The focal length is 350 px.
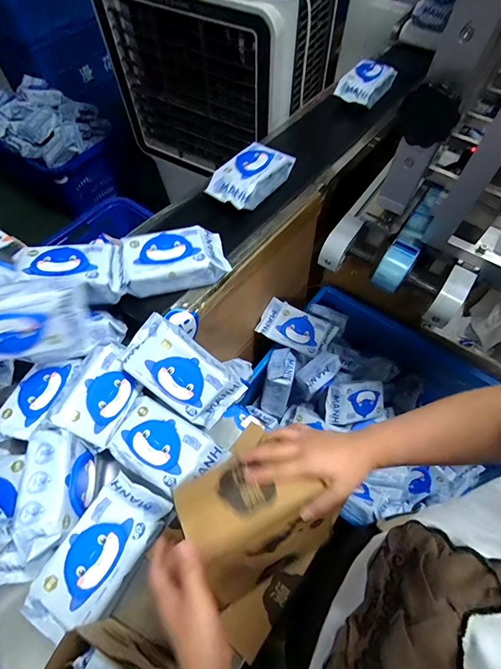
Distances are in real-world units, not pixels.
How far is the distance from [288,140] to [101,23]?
0.678m

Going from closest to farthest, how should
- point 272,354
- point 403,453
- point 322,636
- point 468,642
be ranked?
1. point 468,642
2. point 322,636
3. point 403,453
4. point 272,354

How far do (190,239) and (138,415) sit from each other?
341 mm

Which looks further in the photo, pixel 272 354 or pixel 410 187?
pixel 272 354

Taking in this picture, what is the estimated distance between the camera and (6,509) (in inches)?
20.51

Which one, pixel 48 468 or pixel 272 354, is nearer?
pixel 48 468

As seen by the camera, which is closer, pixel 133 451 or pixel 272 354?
pixel 133 451

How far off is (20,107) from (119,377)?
1.574 meters

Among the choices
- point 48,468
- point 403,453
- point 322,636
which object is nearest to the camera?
point 322,636

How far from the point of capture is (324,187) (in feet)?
2.862

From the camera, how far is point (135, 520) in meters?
0.532

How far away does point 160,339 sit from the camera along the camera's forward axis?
594mm

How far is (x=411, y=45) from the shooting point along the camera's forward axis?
1.148 m

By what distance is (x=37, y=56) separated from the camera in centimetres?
189.4

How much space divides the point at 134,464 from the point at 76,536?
0.408 ft

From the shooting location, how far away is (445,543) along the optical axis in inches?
9.19

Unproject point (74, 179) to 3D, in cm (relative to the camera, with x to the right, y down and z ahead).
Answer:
(-88.4, -77.9, 175.3)

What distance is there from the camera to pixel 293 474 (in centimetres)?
43.0

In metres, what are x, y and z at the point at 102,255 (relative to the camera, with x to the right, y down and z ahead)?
(-0.277, -0.147, 0.652)

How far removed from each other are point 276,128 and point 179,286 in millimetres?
717

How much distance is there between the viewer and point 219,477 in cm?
45.0

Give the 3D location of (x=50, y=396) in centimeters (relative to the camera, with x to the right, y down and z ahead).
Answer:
(-35.3, 10.9, 61.7)

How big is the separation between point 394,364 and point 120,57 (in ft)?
4.433
